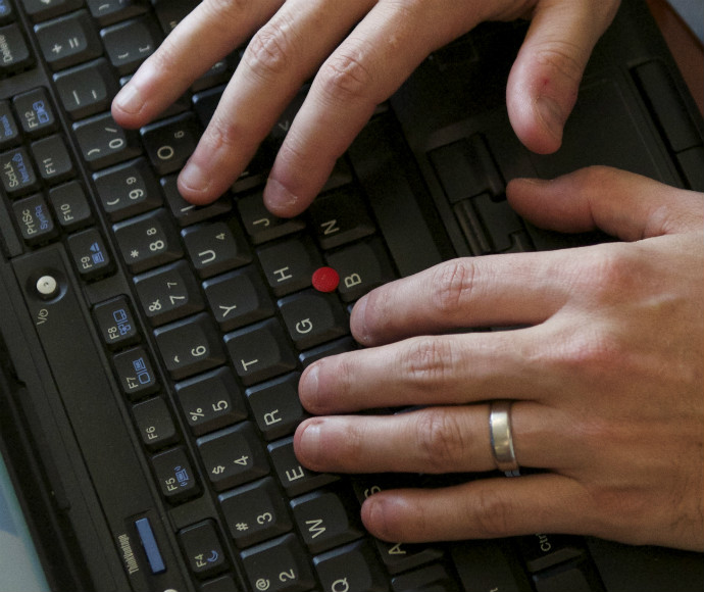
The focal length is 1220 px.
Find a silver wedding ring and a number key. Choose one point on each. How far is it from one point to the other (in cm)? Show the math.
Silver wedding ring: at (502, 438), depth ≈ 32.0 cm
Number key: at (210, 401), depth ≈ 33.9 cm
Offset in the image plane ≈ 7.9 cm
Depth offset = 33.9 − 32.0 = 1.9 cm
Straight-line distance = √(offset in the image plane² + depth offset²) = √(7.9² + 1.9²) = 8.1 cm
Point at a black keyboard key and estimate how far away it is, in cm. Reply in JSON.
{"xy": [255, 512], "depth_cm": 33.2}
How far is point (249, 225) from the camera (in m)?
0.35
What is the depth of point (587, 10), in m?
0.34
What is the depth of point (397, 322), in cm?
33.6
